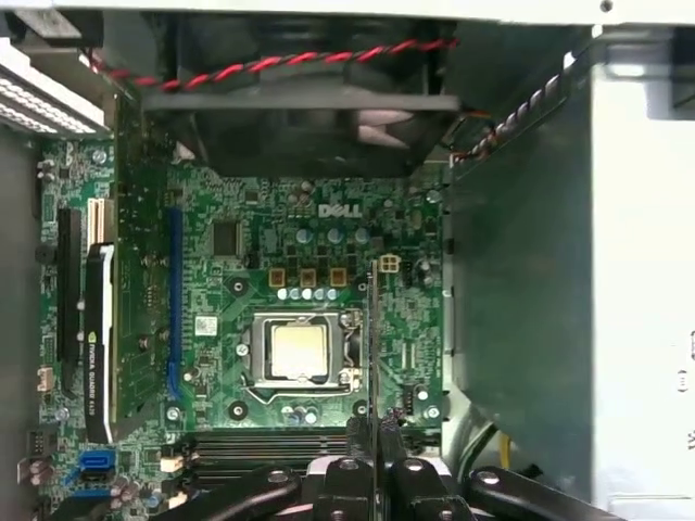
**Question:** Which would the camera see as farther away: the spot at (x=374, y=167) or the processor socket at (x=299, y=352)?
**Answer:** It's the processor socket at (x=299, y=352).

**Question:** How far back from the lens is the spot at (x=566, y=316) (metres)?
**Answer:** Estimated at 0.140 m.

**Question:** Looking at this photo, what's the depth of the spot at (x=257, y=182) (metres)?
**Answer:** Around 0.264 m.

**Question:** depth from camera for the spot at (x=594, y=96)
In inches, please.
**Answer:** About 4.9 in.

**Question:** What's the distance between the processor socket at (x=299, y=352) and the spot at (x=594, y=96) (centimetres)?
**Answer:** They're about 19.4 cm apart.

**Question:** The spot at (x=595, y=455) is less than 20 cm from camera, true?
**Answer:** yep

